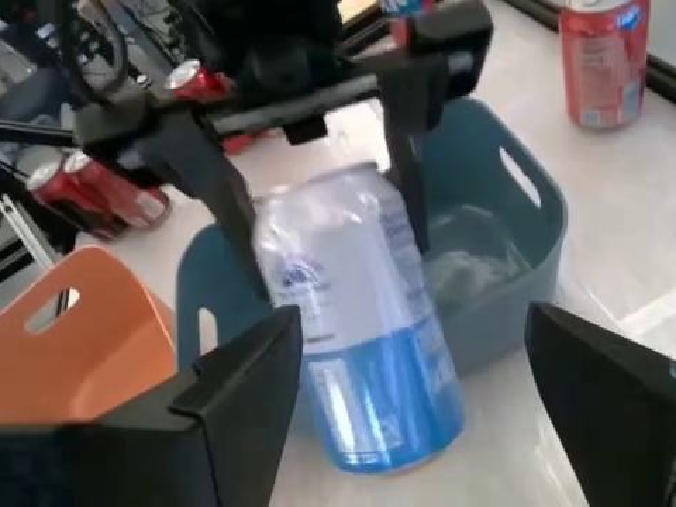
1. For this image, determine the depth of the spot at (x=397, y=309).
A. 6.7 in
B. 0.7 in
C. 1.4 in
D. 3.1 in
A. 6.7 in
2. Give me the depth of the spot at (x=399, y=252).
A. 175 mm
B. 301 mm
A. 175 mm
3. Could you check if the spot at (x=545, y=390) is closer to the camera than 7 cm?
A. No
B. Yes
A. No
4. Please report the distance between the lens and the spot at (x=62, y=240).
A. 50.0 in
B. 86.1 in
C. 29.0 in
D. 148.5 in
C. 29.0 in
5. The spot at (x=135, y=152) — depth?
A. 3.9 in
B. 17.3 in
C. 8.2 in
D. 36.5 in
C. 8.2 in
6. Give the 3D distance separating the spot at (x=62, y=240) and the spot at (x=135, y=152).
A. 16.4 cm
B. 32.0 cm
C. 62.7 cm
C. 62.7 cm
